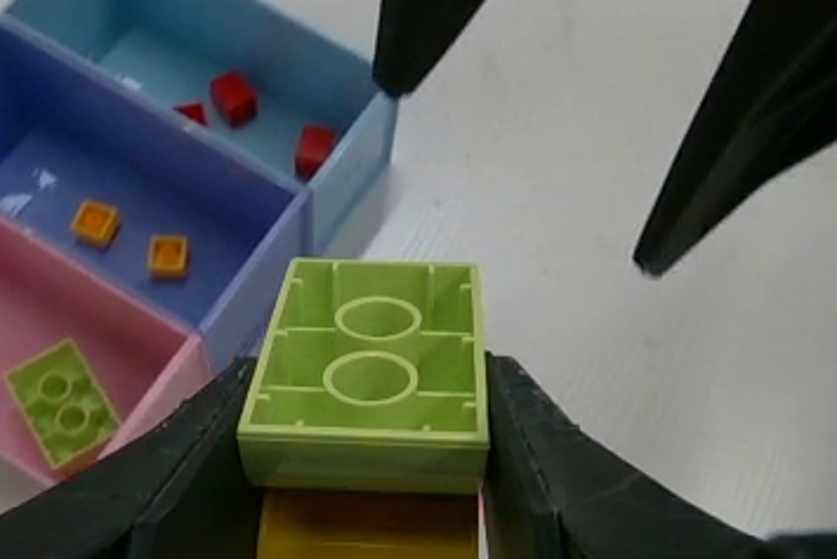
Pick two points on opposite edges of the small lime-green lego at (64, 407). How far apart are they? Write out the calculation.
Physical size ≈ 3.2 cm
Edges: (28, 427), (101, 388)
Apparent size = sqrt((101 - 28)^2 + (427 - 388)^2) = 83 px
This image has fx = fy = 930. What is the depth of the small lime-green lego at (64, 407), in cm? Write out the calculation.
Depth = focal length * physical size / apparent size = 930 * 3.2 / 83 = 35.9 cm
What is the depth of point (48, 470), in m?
0.385
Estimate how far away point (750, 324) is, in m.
0.454
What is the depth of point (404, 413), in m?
0.123
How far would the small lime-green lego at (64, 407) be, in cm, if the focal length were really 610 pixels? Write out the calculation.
Depth = focal length * physical size / apparent size = 610 * 3.2 / 83 = 23.5 cm
